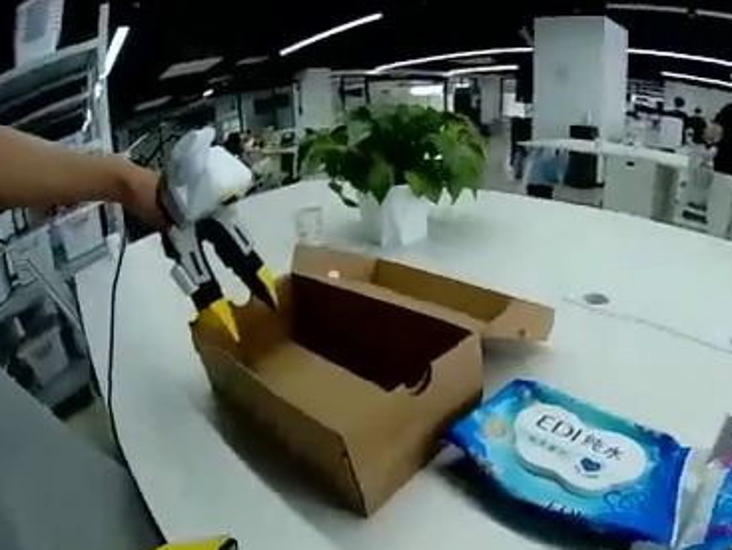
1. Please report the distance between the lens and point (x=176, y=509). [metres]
Around 0.314 m.
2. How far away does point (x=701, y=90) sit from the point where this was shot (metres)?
Around 4.194 m.
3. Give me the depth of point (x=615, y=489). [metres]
Around 0.218 m.
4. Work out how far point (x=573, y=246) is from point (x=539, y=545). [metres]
Around 0.671 m.
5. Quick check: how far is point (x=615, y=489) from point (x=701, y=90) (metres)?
Around 6.586 m.
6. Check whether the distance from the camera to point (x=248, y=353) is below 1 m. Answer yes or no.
Yes.
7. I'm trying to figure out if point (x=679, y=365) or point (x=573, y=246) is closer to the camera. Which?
Point (x=679, y=365).
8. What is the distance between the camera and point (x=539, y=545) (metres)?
Around 0.227 m.
